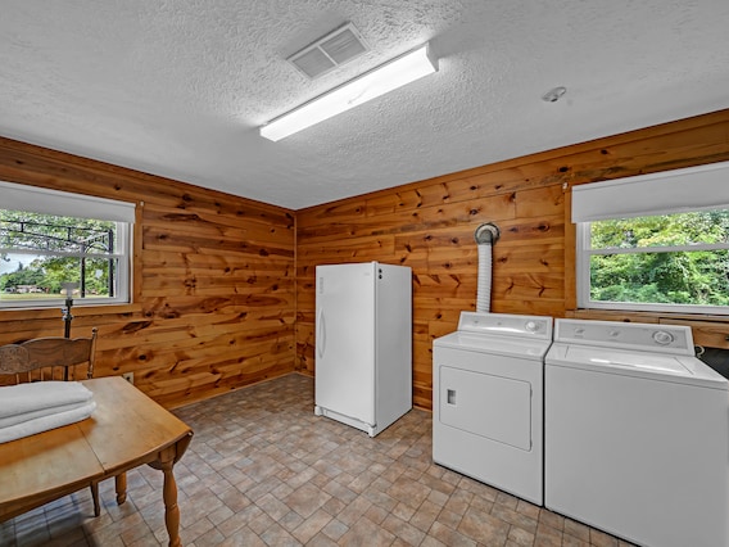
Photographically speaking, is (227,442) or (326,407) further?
(326,407)

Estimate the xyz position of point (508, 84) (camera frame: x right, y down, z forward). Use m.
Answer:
(0.75, -0.98, 1.67)

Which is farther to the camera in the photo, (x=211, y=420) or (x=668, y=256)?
(x=211, y=420)

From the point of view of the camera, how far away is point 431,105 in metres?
1.86

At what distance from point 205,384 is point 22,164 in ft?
7.74

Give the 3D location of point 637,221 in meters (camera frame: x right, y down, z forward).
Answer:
(1.94, -0.37, 2.31)

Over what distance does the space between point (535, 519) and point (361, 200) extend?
3076 millimetres

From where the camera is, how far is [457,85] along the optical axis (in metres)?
1.67

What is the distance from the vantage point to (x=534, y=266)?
260cm

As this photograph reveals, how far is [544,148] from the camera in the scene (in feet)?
8.11

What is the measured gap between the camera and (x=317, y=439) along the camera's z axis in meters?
2.57

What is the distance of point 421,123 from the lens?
2.07 metres

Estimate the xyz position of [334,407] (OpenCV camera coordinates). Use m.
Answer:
(-0.28, 1.22, 2.91)

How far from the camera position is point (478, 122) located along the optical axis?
81.4 inches

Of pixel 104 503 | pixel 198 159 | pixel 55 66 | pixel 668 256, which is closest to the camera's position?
pixel 55 66

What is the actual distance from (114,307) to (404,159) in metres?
2.76

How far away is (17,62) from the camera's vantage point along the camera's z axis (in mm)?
1447

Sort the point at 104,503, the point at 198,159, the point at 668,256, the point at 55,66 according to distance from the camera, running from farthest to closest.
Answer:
the point at 198,159 > the point at 668,256 > the point at 104,503 > the point at 55,66

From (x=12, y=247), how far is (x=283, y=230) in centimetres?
245

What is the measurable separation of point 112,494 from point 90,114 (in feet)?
7.49

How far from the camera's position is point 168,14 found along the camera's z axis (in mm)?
1204

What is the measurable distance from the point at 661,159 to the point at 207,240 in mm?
3857

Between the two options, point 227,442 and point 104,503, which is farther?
point 227,442
